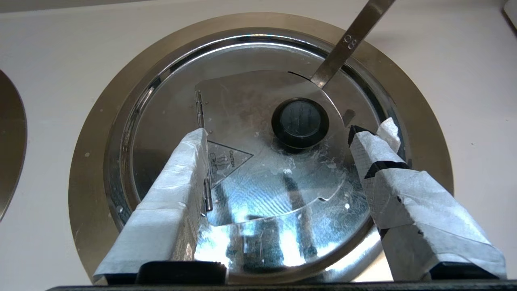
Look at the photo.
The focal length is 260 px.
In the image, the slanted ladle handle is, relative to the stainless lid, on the right.
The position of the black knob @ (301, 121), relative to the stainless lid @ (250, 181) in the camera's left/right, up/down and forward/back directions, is 4 cm right, 5 cm up and 0 cm back.
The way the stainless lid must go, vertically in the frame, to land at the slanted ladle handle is up.
